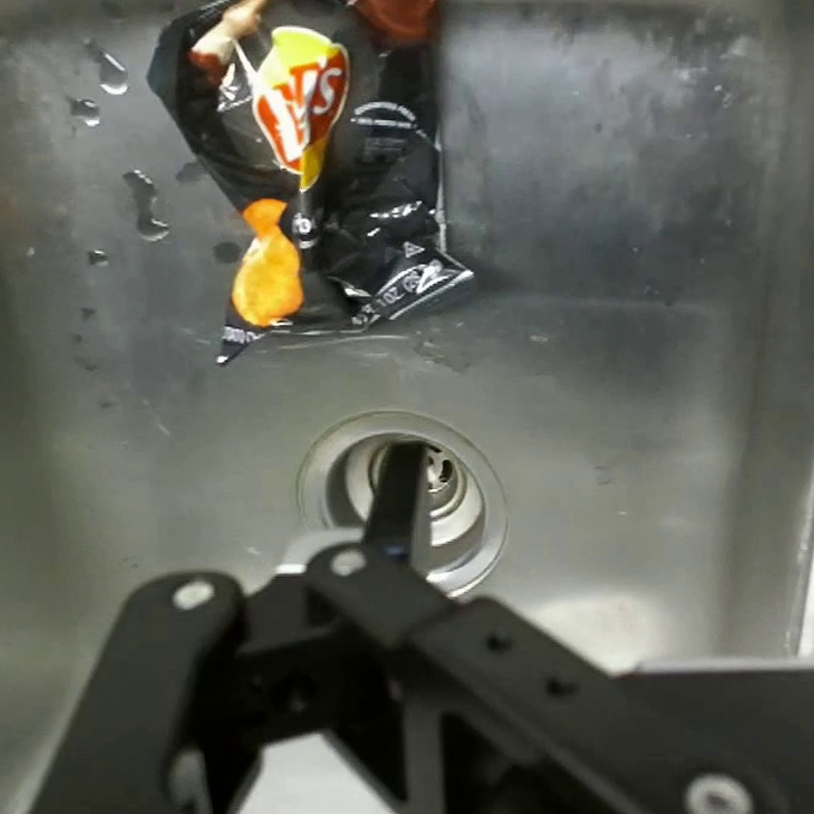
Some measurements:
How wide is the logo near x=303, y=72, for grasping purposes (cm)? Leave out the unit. 3.3
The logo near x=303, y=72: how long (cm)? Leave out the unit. 5.0
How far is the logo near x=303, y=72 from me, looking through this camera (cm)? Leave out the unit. 33.6
